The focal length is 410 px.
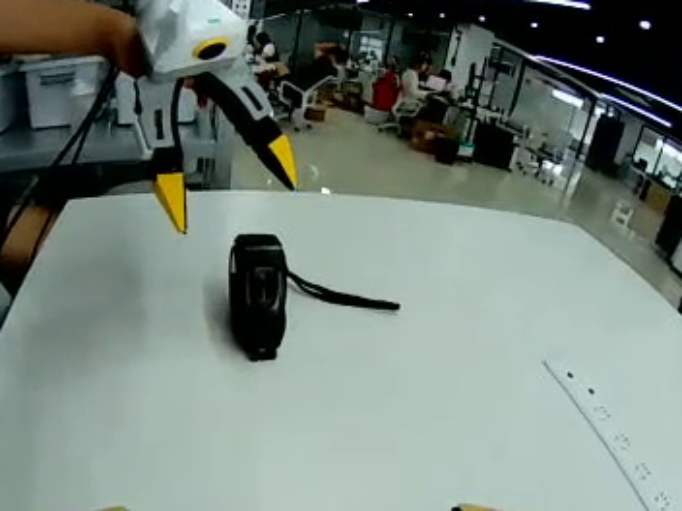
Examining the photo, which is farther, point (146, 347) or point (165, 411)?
point (146, 347)

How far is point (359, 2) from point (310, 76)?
2.411 metres

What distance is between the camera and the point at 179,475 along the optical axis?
0.743 feet

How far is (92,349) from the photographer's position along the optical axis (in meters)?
0.303

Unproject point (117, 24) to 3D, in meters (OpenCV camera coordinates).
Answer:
(-0.182, -0.211, 0.276)

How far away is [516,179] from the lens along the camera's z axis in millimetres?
4770

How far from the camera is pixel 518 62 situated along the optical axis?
5.448m

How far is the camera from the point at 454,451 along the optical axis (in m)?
0.294

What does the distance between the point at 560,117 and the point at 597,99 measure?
2.474 feet

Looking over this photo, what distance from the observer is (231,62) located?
307mm

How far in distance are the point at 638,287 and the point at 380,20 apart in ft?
19.692

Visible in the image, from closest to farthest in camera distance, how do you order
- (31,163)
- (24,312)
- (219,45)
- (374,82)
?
(219,45) → (24,312) → (31,163) → (374,82)

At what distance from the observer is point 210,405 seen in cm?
28.5

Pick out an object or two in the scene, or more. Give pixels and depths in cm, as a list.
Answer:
- tape measure [258,293]: 33.1 cm

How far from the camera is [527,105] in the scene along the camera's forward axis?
5.522 meters

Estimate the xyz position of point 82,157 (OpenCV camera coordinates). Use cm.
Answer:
(-67.9, -29.1, 92.4)

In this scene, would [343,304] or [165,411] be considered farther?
[343,304]

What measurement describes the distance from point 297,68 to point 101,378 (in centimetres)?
473.9
